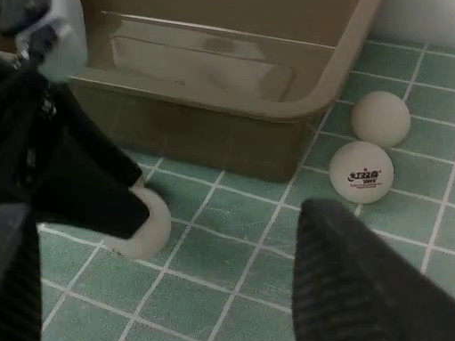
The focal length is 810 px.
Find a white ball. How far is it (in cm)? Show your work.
Position in the image: (360, 168)
Edge pixels: (329, 172), (393, 172)
Apparent size = 393 - 329 = 64 px
Actual size ≈ 3.9 cm
Depth = focal length · actual size / apparent size = 810 · 3.9 / 64 = 49.4 cm
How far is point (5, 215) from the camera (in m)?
0.112
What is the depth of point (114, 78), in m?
0.530
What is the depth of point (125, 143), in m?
0.599
